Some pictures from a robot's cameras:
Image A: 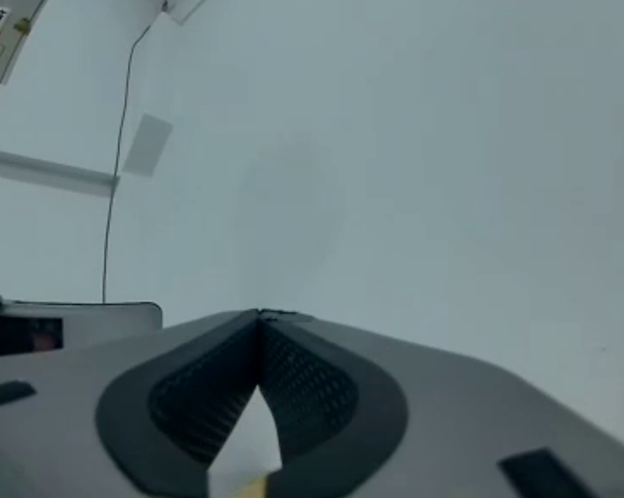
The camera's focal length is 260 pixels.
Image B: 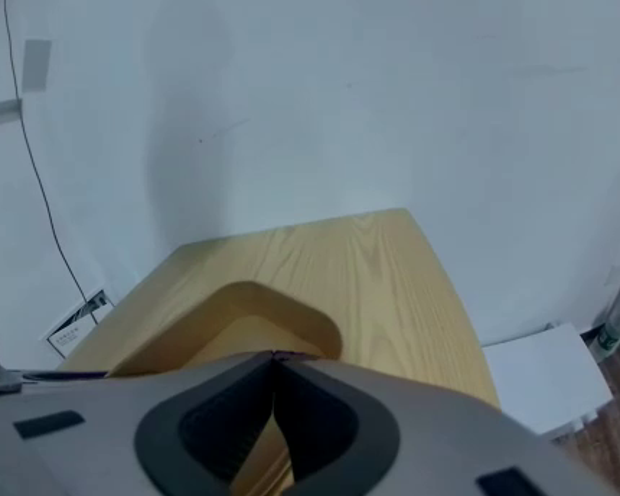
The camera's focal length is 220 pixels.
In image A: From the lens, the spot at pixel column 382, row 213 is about 36.7 centimetres away.
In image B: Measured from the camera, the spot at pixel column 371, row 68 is 31.1 centimetres away.
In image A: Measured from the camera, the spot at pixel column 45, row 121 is 38.2 centimetres away.
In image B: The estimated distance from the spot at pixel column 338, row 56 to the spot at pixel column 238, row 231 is 42.6 centimetres.
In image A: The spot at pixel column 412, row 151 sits 33.9 centimetres from the camera.
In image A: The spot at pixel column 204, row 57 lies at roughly 55.3 centimetres from the camera.
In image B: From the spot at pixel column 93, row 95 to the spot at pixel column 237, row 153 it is 50.5 centimetres.
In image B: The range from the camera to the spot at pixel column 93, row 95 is 34.5 centimetres.
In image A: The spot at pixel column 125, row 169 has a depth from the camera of 59.6 centimetres.
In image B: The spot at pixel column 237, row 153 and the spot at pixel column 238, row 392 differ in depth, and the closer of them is the spot at pixel column 238, row 392.
